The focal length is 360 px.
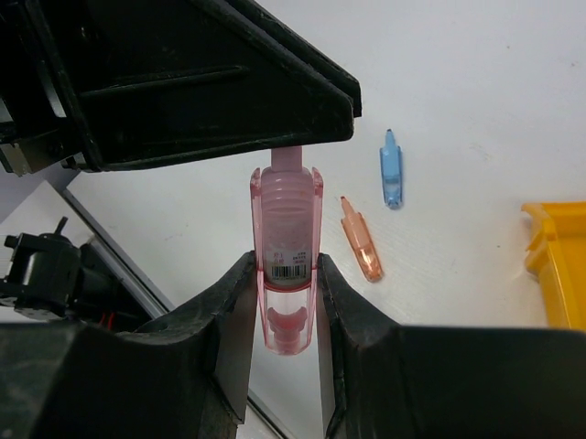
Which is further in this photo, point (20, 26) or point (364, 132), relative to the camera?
point (364, 132)

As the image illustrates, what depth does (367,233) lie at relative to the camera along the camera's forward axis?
0.43m

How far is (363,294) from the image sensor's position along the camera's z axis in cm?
40.2

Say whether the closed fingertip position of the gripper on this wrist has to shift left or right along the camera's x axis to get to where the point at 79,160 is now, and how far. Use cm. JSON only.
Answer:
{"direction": "left", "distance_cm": 6.4}

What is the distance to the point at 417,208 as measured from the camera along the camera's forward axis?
1.398 ft

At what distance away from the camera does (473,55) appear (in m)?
0.50

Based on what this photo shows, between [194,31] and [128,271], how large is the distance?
1.599ft

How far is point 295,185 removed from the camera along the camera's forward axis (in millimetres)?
131

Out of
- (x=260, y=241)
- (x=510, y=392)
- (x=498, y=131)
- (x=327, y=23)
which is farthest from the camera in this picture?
(x=327, y=23)

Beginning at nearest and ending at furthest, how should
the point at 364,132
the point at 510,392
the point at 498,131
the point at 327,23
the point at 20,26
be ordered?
the point at 510,392 < the point at 20,26 < the point at 498,131 < the point at 364,132 < the point at 327,23

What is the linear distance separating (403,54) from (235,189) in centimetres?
32.1

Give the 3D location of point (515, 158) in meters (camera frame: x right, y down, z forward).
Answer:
(0.251, -0.068, 0.417)

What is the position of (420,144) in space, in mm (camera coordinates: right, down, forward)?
(154, -93, 461)

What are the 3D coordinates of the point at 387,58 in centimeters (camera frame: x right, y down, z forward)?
(13.1, -23.9, 53.9)

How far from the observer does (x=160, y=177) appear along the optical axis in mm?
572

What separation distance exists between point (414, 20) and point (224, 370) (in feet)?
2.03

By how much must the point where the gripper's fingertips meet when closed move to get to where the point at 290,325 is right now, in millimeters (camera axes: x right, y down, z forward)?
(1, 27, 3)

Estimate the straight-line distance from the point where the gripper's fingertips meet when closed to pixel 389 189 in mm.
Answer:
315

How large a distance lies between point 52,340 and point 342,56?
0.60 m

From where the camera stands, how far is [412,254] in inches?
15.94

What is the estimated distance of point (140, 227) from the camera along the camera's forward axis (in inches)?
21.28

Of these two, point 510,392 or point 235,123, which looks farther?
point 235,123

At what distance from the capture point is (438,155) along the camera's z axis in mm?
448

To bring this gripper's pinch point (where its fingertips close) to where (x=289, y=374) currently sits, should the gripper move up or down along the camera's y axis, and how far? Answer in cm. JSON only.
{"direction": "down", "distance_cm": 15.2}

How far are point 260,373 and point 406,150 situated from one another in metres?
0.32

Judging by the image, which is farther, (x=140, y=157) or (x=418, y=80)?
(x=418, y=80)

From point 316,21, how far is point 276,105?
60.2cm
